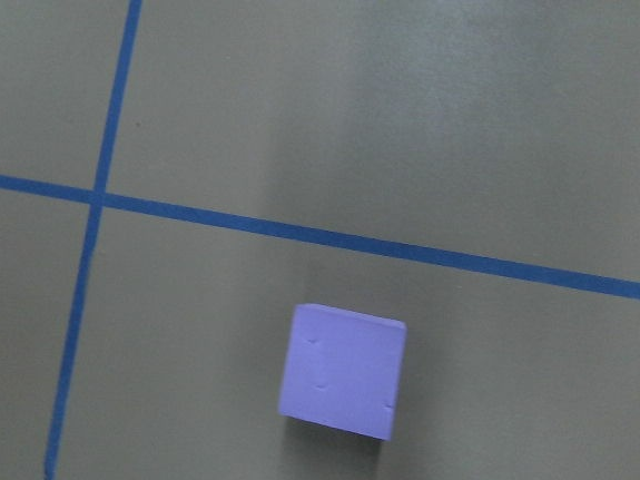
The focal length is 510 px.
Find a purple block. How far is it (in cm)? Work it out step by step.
Pixel: (344, 355)
Edge pixels: (333, 427), (353, 312)
Apparent size = √((353 - 333)² + (427 - 312)²) = 117 px
Physical size ≈ 6.2 cm
Distance from the camera = focal length · physical size / apparent size = 510 · 6.2 / 117 = 27.0 cm
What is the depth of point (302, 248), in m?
0.343
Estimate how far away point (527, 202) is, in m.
0.319
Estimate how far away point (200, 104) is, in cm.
36.2
